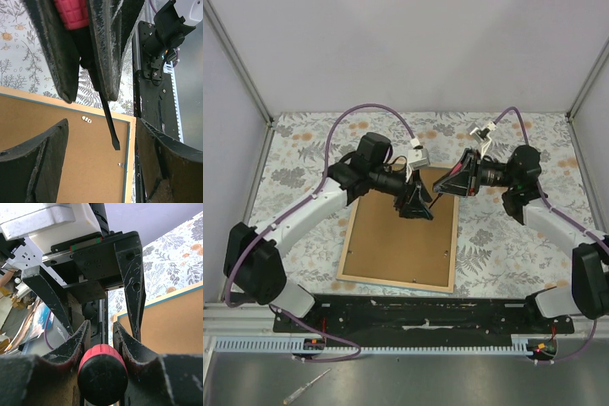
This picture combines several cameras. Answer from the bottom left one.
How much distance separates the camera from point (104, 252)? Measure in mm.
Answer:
150 mm
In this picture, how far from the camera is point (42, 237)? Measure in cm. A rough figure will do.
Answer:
14 cm
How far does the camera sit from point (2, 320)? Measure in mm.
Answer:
3898 mm
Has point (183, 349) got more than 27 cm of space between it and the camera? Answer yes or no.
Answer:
yes
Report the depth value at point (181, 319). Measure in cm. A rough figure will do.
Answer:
40 cm
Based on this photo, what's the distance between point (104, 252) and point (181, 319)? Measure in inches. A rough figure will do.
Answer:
13 in
